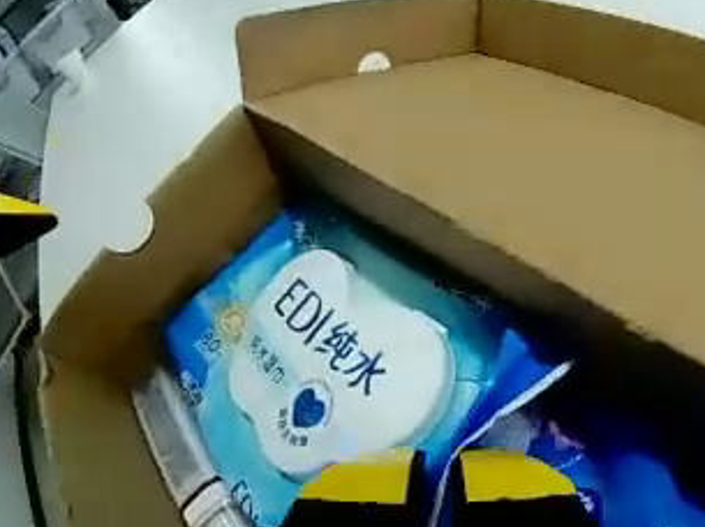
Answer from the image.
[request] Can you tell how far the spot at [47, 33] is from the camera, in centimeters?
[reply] 161.1
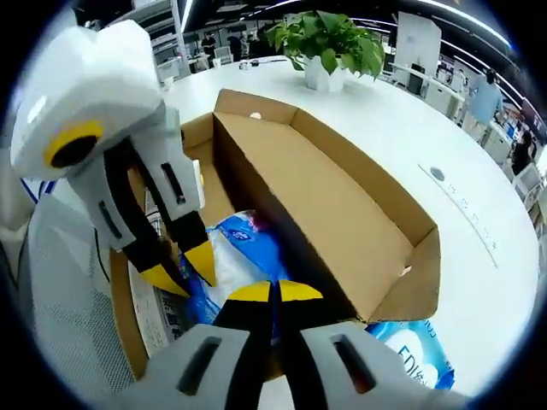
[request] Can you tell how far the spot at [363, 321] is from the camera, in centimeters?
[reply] 7.0
